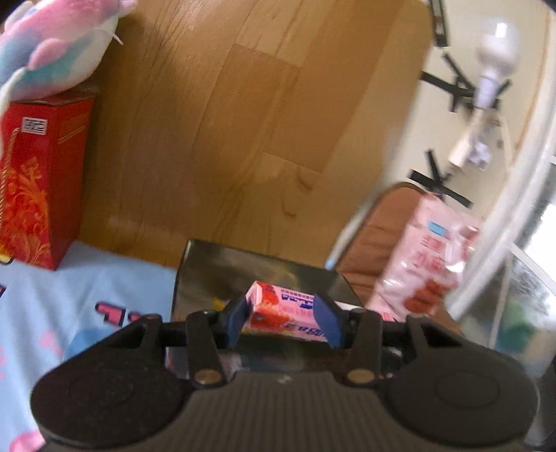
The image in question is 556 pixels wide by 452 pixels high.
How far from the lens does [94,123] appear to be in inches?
9.55

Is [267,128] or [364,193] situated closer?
[267,128]

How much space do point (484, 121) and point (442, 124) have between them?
0.089 m

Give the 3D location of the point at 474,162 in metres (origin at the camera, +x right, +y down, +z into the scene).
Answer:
(0.329, -0.132, 0.346)

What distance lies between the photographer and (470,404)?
0.131 ft

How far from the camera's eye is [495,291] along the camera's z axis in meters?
0.505

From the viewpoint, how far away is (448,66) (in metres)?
0.306

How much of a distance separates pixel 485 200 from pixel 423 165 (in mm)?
265

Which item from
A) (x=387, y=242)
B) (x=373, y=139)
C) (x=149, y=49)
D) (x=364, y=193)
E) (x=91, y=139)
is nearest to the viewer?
(x=149, y=49)

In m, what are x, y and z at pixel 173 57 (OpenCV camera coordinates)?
(-0.131, -0.215, 0.230)

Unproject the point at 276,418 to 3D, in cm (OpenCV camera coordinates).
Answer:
(-0.2, 3.8, 4.5)

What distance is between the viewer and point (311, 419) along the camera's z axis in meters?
0.045

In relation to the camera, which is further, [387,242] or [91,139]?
[387,242]

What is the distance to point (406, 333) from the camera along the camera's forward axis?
0.275 ft

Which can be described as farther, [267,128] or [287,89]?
[267,128]

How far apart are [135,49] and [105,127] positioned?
4.22 inches

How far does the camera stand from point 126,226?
32.4 cm

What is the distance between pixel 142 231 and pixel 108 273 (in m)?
0.089

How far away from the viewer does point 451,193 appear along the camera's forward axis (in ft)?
1.466

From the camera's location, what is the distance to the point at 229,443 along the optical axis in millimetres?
37

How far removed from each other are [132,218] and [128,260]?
0.204 ft

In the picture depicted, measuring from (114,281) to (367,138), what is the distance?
0.381 meters

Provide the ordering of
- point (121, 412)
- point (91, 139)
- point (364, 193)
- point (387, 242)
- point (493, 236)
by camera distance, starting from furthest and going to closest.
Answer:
point (493, 236)
point (387, 242)
point (364, 193)
point (91, 139)
point (121, 412)
